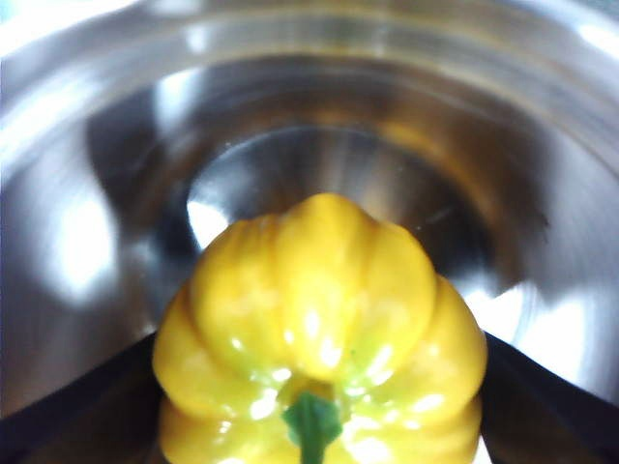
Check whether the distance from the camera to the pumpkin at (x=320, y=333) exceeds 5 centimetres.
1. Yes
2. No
1. Yes
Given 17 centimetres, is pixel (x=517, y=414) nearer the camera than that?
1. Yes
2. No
1. Yes
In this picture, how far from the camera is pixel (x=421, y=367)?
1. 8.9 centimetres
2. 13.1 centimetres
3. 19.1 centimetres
1. 8.9 centimetres
